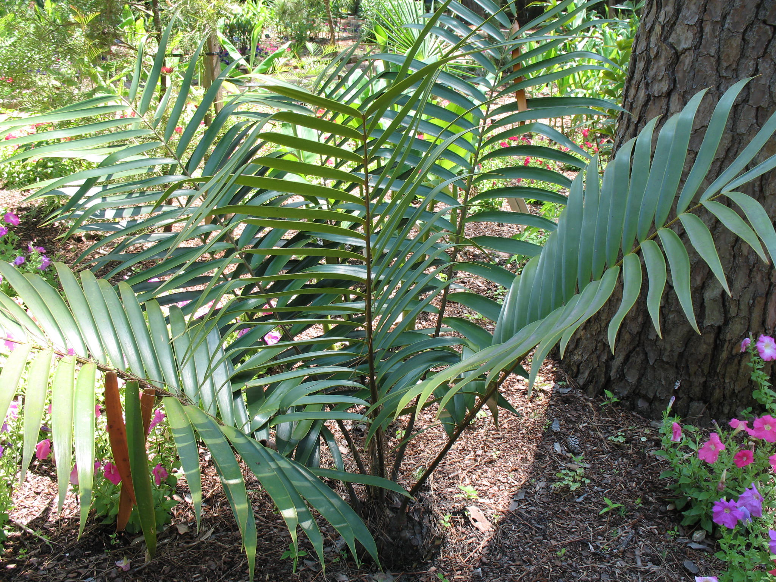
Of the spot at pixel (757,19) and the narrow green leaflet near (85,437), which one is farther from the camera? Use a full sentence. Between the narrow green leaflet near (85,437) and the spot at pixel (757,19), the one lying at greater depth is the spot at pixel (757,19).
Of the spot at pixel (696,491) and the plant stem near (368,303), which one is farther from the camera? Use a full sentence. Between the plant stem near (368,303) and the spot at pixel (696,491), the one lying at greater depth is the spot at pixel (696,491).
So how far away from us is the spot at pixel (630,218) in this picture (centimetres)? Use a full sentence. The camera sees the spot at pixel (630,218) at a depth of 128 cm.
